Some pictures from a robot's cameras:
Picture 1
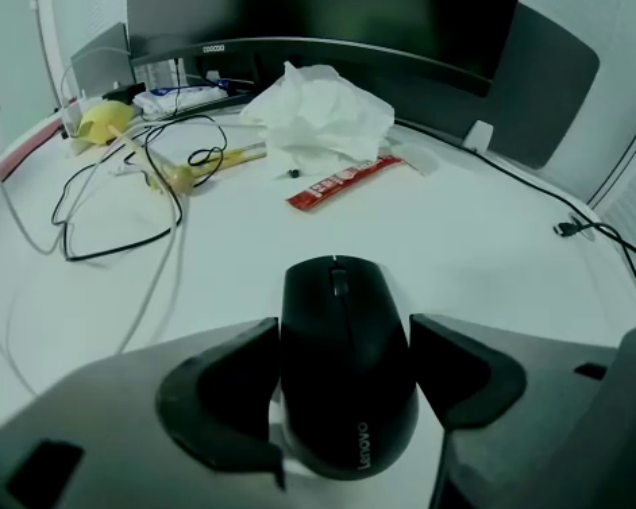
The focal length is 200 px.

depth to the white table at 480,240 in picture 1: 155 millimeters
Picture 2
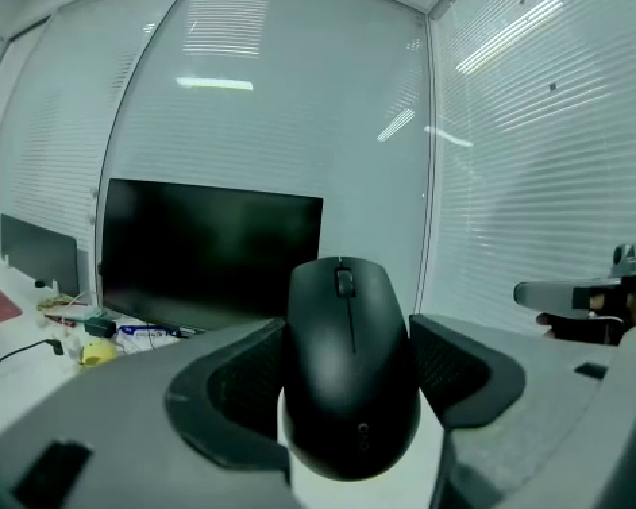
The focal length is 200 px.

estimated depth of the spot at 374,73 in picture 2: 587 millimeters
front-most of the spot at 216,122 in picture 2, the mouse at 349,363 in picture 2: The mouse at 349,363 in picture 2
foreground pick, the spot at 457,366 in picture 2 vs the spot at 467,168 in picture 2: The spot at 457,366 in picture 2
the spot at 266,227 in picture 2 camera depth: 465 millimeters
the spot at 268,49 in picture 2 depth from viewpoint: 528 millimeters
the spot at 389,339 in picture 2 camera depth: 105 millimeters
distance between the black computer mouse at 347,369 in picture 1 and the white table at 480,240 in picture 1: 162 millimeters
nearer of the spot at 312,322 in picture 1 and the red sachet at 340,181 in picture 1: The spot at 312,322 in picture 1
